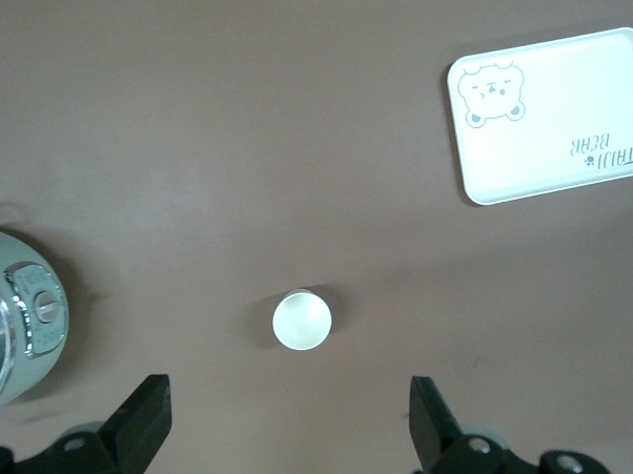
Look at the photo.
what is distance of the bear-print tray seen at [548, 114] to the camera
=> 62.1 cm.
How distant is the point at [537, 451] from the bear-print tray seen at [548, 114]?
=> 54.2 cm.
The point at [512, 129] — depth?
=> 61.9 cm.
How far is the point at [88, 54] from me, looking through this camera?
=> 57.3 cm.
